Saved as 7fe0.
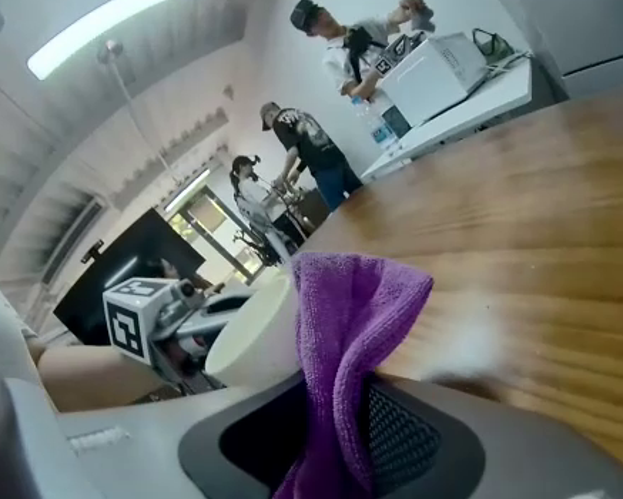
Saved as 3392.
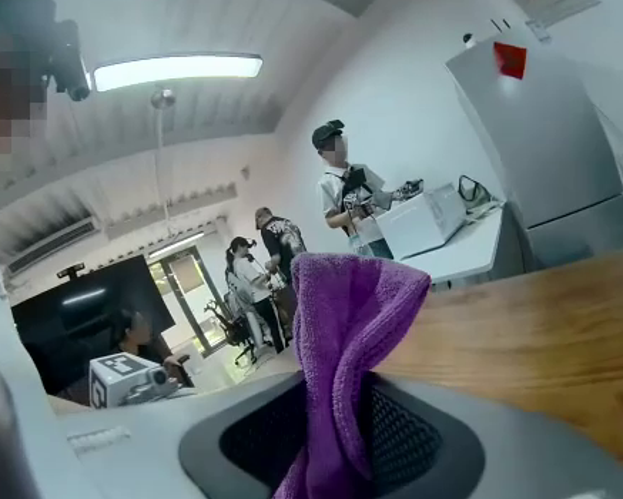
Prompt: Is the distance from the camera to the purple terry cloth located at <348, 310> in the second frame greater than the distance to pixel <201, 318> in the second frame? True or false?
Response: False.

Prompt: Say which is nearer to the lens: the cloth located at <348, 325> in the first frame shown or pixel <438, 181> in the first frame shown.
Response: Looking at the cloth located at <348, 325> in the first frame shown and pixel <438, 181> in the first frame shown, the camera sits closer to the cloth located at <348, 325> in the first frame shown.

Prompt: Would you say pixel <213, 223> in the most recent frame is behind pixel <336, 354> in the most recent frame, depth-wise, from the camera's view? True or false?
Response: True.

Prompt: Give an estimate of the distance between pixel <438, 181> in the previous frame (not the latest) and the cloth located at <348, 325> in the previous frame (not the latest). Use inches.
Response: The Euclidean distance from pixel <438, 181> in the previous frame (not the latest) to the cloth located at <348, 325> in the previous frame (not the latest) measures 13.5 inches.

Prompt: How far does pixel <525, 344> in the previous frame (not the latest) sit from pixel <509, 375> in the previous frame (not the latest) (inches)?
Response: The estimated distance from pixel <525, 344> in the previous frame (not the latest) to pixel <509, 375> in the previous frame (not the latest) is 0.8 inches.

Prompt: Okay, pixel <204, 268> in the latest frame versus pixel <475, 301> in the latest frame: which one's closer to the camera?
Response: Of pixel <204, 268> in the latest frame and pixel <475, 301> in the latest frame, nearest the camera position is pixel <475, 301> in the latest frame.

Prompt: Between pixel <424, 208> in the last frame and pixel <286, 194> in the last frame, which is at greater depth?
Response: For pixel <424, 208> in the last frame versus pixel <286, 194> in the last frame, the deeper object is pixel <286, 194> in the last frame.

